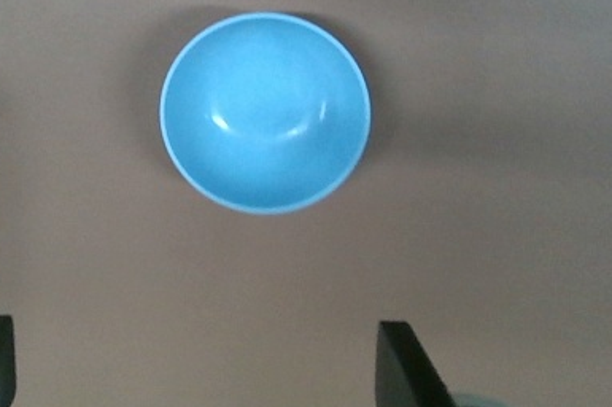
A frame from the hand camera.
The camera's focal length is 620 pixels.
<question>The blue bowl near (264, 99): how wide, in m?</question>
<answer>0.136 m</answer>
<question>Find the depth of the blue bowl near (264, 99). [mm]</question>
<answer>The camera is 437 mm from the blue bowl near (264, 99).</answer>
